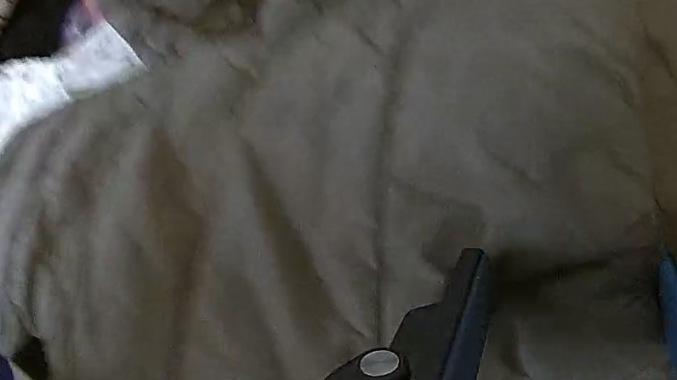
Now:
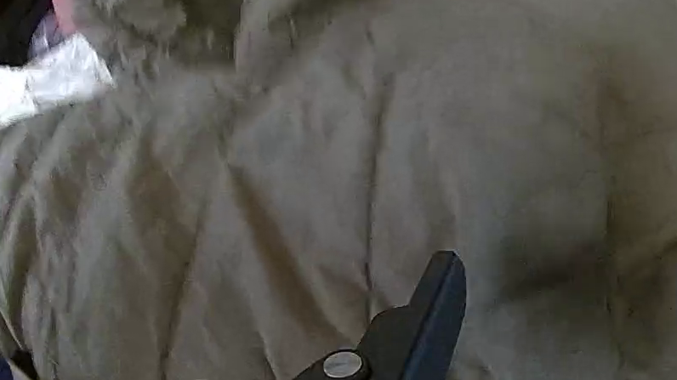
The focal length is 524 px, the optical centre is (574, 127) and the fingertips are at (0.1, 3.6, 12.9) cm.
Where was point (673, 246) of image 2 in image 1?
out of view
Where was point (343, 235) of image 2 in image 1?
[355, 206]
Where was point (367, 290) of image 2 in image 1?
[378, 266]
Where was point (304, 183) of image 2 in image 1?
[317, 153]
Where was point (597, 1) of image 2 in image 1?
out of view
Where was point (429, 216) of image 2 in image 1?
[450, 187]
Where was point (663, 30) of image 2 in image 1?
out of view
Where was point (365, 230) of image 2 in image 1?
[378, 200]
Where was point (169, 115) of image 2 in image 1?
[184, 94]
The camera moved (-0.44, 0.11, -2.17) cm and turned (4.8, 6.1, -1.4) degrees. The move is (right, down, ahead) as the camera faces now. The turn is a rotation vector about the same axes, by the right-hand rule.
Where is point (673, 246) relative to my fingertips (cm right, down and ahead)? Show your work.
Match in image 1: out of view, so can't triangulate
Estimated depth ≈ 17.0 cm
Right of the camera ≈ 3.3 cm
Down from the camera ≈ 4.0 cm
From the fingertips = (right, down, depth) − fingertips = (3.3, 4.0, 17.0) − (0.1, 3.6, 12.9) = (3.2, 0.4, 4.1) cm
Would the fingertips close on that exact spot? no
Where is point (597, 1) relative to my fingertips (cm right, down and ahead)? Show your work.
Match in image 1: out of view, so can't triangulate
Estimated depth ≈ 23.5 cm
Right of the camera ≈ 1.1 cm
Down from the camera ≈ -5.8 cm
From the fingertips = (right, down, depth) − fingertips = (1.1, -5.8, 23.5) − (0.1, 3.6, 12.9) = (1.0, -9.4, 10.6) cm
Would the fingertips close on that exact spot? no
